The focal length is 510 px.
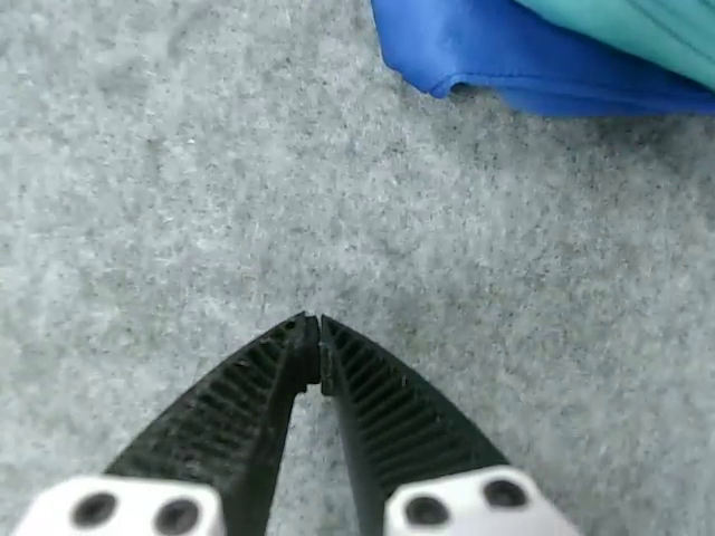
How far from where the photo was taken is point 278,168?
13.7cm

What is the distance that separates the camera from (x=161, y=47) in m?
0.136

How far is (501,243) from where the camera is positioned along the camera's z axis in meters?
0.139

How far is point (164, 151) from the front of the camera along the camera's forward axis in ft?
0.445

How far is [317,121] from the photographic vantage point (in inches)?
5.42

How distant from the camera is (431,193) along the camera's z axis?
0.138 metres

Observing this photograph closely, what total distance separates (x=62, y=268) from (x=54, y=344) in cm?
2.0

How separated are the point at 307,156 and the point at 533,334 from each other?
7.8 centimetres

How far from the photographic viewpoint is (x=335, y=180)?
137 mm

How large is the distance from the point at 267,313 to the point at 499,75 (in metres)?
0.082

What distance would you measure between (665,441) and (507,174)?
0.277 ft

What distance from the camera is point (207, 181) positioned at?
0.135m

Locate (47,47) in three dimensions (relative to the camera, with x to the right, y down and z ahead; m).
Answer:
(-0.081, -0.057, 0.136)

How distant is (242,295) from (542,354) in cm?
8.2

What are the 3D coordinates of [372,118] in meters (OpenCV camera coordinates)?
(0.006, -0.038, 0.138)

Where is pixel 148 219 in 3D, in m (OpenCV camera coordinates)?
(-0.053, -0.011, 0.134)

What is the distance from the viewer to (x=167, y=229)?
0.443ft

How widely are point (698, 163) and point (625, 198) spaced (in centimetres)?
2.3
